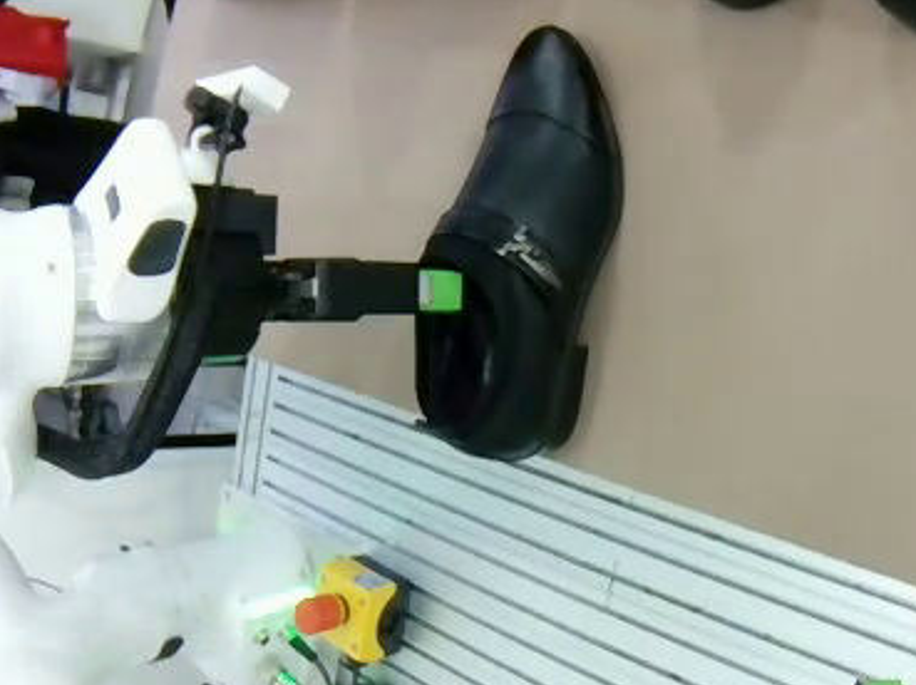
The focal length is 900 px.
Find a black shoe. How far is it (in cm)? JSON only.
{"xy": [529, 224], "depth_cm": 50.4}
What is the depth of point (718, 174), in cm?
50.8
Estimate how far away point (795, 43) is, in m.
0.47
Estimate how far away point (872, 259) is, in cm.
46.0
